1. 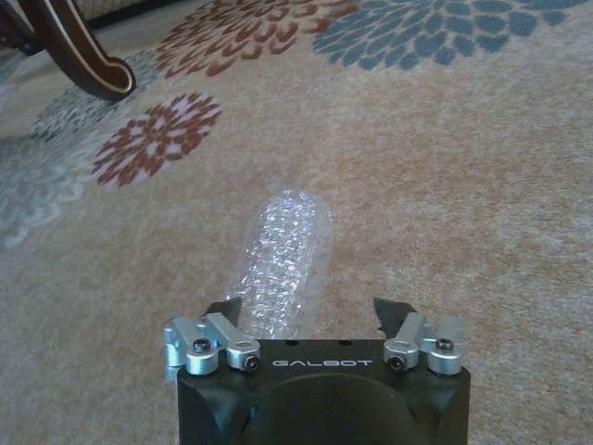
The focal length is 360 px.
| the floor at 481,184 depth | 292 mm |
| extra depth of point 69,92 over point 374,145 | 449 mm |
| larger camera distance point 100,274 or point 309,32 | point 309,32 |
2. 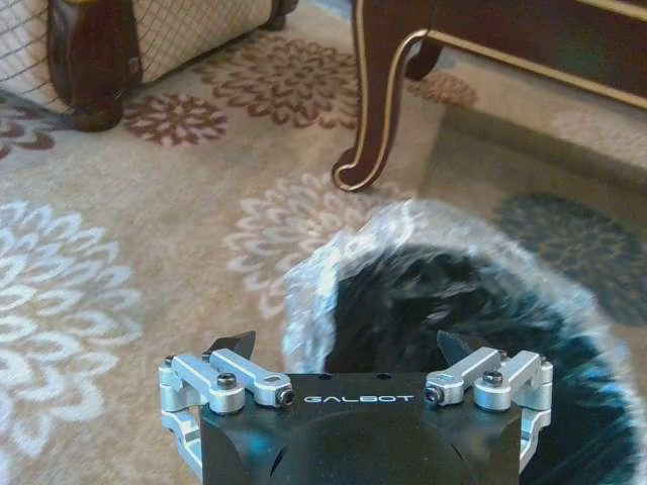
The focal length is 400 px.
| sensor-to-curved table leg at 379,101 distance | 668 mm |
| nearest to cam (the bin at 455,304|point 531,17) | the bin at 455,304 |
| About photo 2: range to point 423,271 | 311 mm |
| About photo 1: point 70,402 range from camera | 281 mm |
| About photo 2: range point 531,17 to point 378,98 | 239 mm |
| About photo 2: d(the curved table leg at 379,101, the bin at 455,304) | 458 mm |
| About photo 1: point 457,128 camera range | 341 mm |
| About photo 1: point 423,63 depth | 428 mm |
